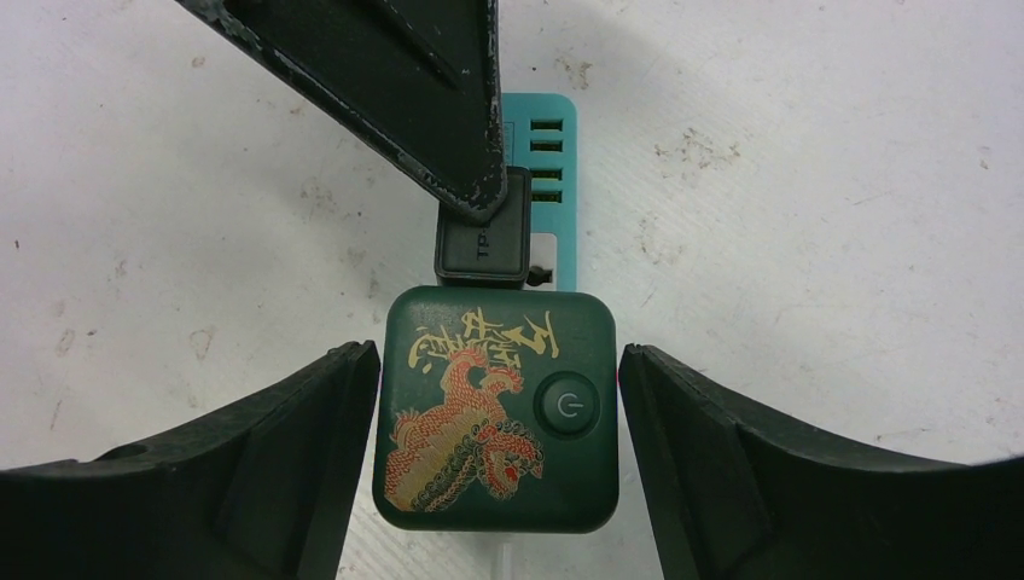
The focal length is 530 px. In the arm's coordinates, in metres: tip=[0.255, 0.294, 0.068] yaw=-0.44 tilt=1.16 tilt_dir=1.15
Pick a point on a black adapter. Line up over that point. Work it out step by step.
Black adapter: at (481, 253)
Spot straight below the gripper: (497, 353)
Offset right in the picture ≈ -0.003 m
Offset up in the picture ≈ 0.025 m
Picture right, in the arm's axes = (cos(yaw), sin(yaw)) = (cos(-0.44), sin(-0.44)) = (0.905, -0.426)
Picture up, in the arm's axes = (-sin(yaw), cos(yaw)) = (0.426, 0.905)
Move = offset right · picture right + offset up · picture up = -0.003 · (0.905, -0.426) + 0.025 · (0.426, 0.905) = (0.008, 0.024) m
New position = tip + move = (0.255, 0.294) + (0.008, 0.024) = (0.263, 0.318) m
Length of the move = √(0.008² + 0.024²) = 0.025 m
Lined up to begin with (within 0.02 m)? 0.025 ≥ 0.02, so no
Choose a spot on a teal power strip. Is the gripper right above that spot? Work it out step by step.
Teal power strip: at (539, 114)
Spot straight below the gripper: (497, 353)
Offset right in the picture ≈ 0.015 m
Offset up in the picture ≈ 0.103 m
Picture right, in the arm's axes = (cos(yaw), sin(yaw)) = (cos(-0.44), sin(-0.44)) = (0.905, -0.426)
Picture up, in the arm's axes = (-sin(yaw), cos(yaw)) = (0.426, 0.905)
Move = offset right · picture right + offset up · picture up = 0.015 · (0.905, -0.426) + 0.103 · (0.426, 0.905) = (0.057, 0.087) m
New position = tip + move = (0.255, 0.294) + (0.057, 0.087) = (0.312, 0.381) m
Length of the move = √(0.057² + 0.087²) = 0.104 m
Lined up (within 0.02 m)? 0.104 ≥ 0.02, so no
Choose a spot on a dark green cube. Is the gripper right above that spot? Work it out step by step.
Dark green cube: at (495, 462)
Spot straight below the gripper: (497, 353)
Offset right in the picture ≈ 0.001 m
Offset up in the picture ≈ -0.028 m
Picture right, in the arm's axes = (cos(yaw), sin(yaw)) = (cos(-0.44), sin(-0.44)) = (0.905, -0.426)
Picture up, in the arm's axes = (-sin(yaw), cos(yaw)) = (0.426, 0.905)
Move = offset right · picture right + offset up · picture up = 0.001 · (0.905, -0.426) + (-0.028) · (0.426, 0.905) = (-0.011, -0.026) m
New position = tip + move = (0.255, 0.294) + (-0.011, -0.026) = (0.244, 0.268) m
Length of the move = √((-0.011)² + (-0.026)²) = 0.028 m
Lined up (within 0.02 m)? 0.028 ≥ 0.02, so no
